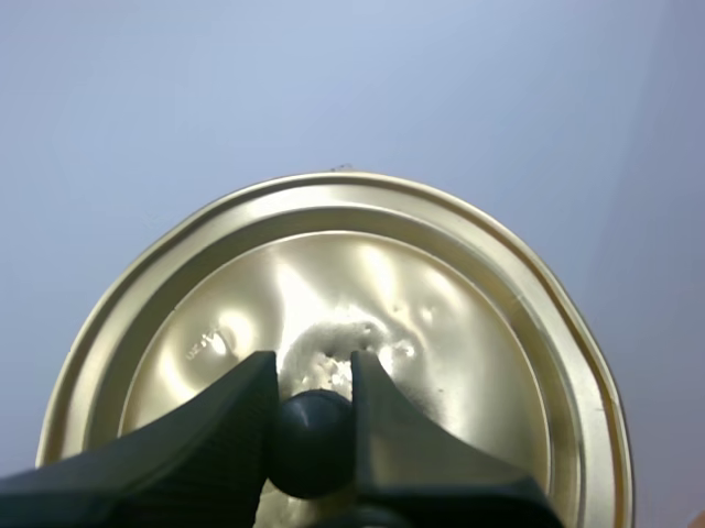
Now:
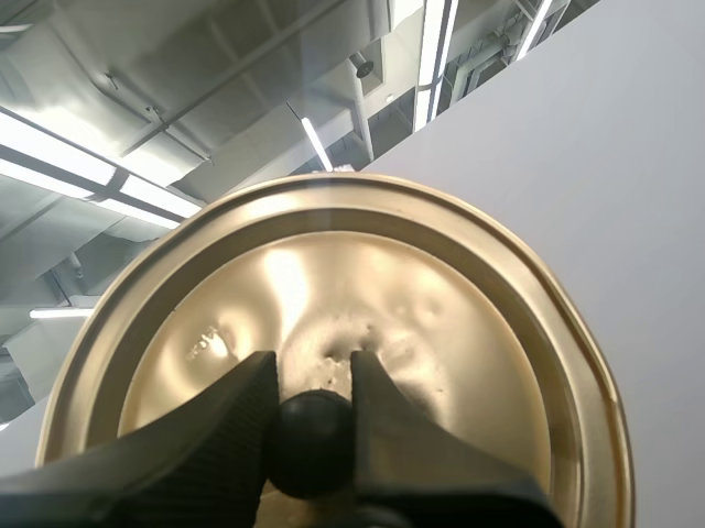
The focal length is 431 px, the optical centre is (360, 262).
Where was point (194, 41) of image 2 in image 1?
out of view
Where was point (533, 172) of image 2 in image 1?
[316, 19]
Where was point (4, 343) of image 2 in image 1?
out of view
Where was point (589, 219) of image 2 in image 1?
[373, 78]
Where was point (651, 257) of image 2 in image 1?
[430, 122]
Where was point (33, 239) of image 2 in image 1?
out of view
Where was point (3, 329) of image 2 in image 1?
out of view
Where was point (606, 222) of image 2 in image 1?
[389, 83]
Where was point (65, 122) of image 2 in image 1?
out of view
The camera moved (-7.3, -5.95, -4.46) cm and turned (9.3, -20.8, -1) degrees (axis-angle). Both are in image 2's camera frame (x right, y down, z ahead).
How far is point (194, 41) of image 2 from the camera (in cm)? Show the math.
Match in image 1: out of view, so can't triangulate
Depth by eye ~ 172.3 cm
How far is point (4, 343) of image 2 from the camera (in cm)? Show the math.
Match in image 1: out of view, so can't triangulate
Depth by eye ~ 272.2 cm
